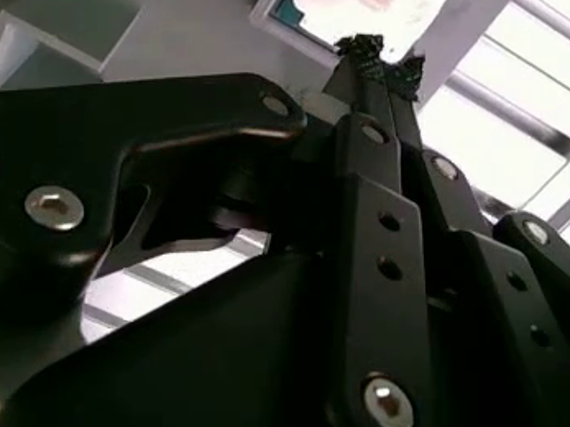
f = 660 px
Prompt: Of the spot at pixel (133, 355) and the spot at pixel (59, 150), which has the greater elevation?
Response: The spot at pixel (133, 355) is higher.

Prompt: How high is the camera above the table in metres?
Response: The camera is at 0.219 meters.

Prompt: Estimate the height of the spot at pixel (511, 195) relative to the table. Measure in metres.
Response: It's 0.000 meters up.

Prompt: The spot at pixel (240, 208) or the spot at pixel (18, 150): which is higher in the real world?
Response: The spot at pixel (18, 150) is higher.

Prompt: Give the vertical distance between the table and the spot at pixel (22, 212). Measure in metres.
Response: Its height is 0.165 meters.

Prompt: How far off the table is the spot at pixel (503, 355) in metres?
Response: It's 0.167 meters up.

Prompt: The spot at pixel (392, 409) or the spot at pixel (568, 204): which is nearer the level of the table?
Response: The spot at pixel (568, 204) is lower.

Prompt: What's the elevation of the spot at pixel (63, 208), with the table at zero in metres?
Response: It's 0.162 meters up.

